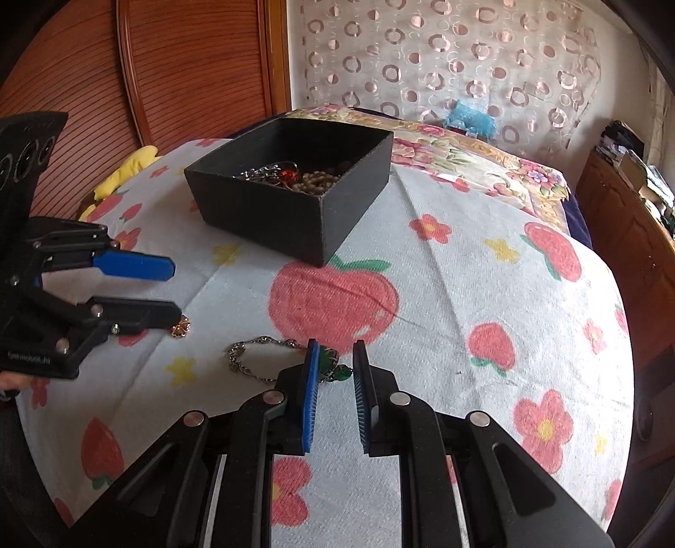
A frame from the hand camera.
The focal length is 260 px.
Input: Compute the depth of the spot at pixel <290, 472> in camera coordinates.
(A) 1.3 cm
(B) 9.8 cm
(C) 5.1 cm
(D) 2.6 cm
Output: B
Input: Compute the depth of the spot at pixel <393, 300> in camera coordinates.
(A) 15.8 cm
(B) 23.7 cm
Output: A
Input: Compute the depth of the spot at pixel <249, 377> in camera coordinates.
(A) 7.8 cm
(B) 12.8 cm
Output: B
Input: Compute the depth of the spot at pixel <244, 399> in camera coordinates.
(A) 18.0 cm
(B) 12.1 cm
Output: B
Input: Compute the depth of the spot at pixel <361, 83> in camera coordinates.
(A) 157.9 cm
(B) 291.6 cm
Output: A
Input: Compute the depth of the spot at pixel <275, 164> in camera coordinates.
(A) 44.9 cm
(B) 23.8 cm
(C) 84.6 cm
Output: B
